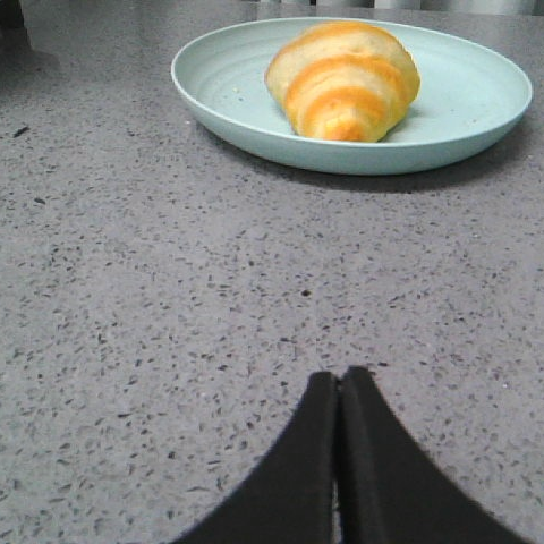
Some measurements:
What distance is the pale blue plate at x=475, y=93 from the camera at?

about 35.4 cm

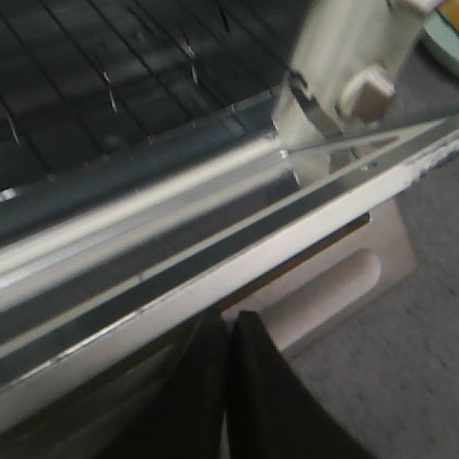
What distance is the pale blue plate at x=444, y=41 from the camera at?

about 42.9 cm

